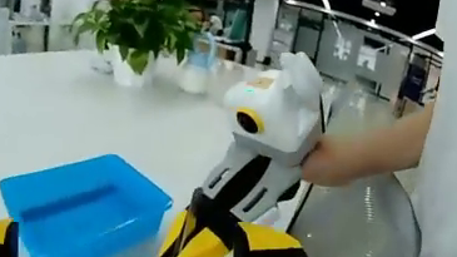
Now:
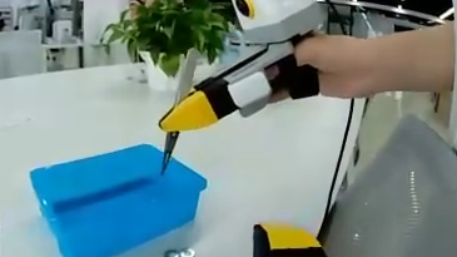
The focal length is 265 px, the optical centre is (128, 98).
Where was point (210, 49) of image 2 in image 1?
[180, 49]
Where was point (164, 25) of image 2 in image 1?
[137, 22]
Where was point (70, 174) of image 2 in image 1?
[39, 185]
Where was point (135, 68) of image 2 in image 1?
[101, 58]
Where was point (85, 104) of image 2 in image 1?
[50, 96]
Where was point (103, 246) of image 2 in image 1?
out of view
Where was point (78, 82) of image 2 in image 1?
[44, 69]
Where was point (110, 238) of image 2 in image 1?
[81, 256]
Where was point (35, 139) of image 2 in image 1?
[0, 135]
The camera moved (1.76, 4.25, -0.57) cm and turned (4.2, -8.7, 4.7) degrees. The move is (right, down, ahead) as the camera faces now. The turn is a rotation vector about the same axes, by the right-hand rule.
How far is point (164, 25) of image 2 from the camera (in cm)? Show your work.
Match in image 1: (137, 22)
Lens distortion: small
Corrected for the turn = (137, 22) rotated by (-4.2, 8.7, -4.7) degrees = (172, 40)
Parallax in y = 40 - 25 = 15 px
Pixels from centre = 40 - 98 = -58 px
Depth = (focal length × move down - pixels from centre × move ahead) / parallax = (265 × 4.25 - (-58) × (-0.57)) / 15 = (1126.25 - 33.06) / 15 = 1093.19 / 15 = 72.9 cm
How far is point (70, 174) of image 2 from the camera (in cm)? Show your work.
Match in image 1: (39, 185)
Lens distortion: too large to triangulate
Estimated depth ≈ 31.2 cm
